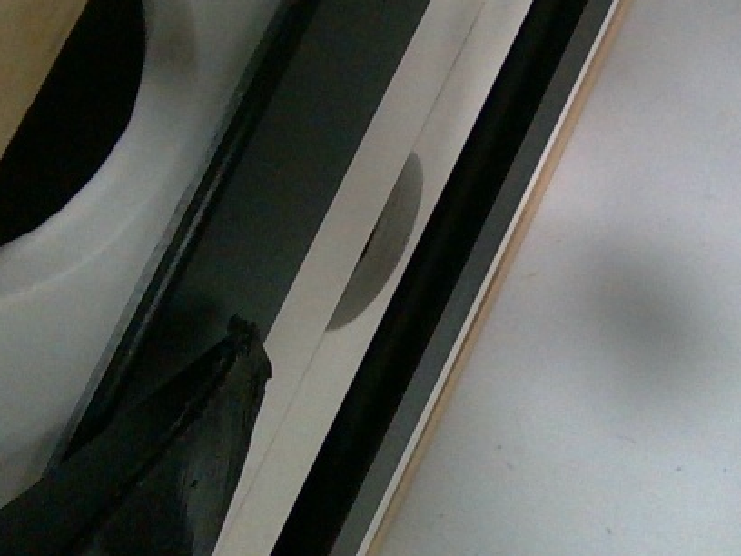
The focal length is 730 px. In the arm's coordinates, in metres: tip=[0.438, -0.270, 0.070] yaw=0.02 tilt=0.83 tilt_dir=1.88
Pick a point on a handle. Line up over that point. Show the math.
Handle: at (513, 119)
Where the gripper would land: (631, 366)
Error right in the picture ≈ -0.001 m
Error up in the picture ≈ 0.028 m
Picture right, in the arm's axes = (cos(yaw), sin(yaw)) = (cos(0.02), sin(0.02)) = (1.000, 0.020)
Picture up, in the arm's axes = (-sin(yaw), cos(yaw)) = (-0.020, 1.000)
Move = error right · picture right + error up · picture up = -0.001 · (1.000, 0.020) + 0.028 · (-0.020, 1.000) = (-0.002, 0.028) m
Goal = tip + move = (0.438, -0.270) + (-0.002, 0.028) = (0.436, -0.242) m
Length of the move = √((-0.002)² + 0.028²) = 0.028 m
Lined up before the move (within 0.02 m)? 0.028 ≥ 0.02, so no
